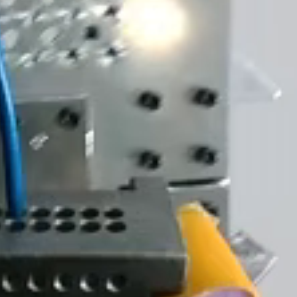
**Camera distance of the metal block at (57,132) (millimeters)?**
390 mm from the camera.

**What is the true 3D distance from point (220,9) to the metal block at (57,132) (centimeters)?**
Approximately 10 cm.

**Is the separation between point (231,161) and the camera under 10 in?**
No

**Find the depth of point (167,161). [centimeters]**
Looks like 42 cm.

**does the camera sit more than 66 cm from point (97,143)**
No

